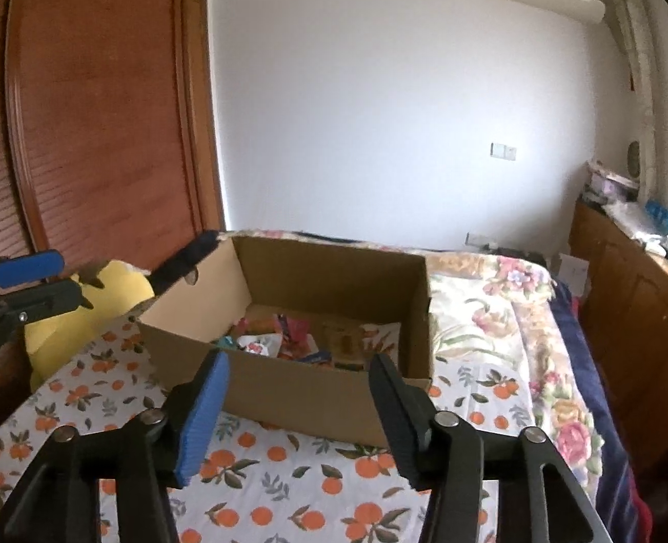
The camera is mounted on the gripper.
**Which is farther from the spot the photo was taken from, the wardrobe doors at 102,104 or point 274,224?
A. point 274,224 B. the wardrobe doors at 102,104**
A.

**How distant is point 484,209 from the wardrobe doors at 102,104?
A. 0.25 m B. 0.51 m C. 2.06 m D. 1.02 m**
C.

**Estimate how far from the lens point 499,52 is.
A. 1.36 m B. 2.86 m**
A.

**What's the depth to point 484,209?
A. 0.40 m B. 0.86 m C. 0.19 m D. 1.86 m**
D.

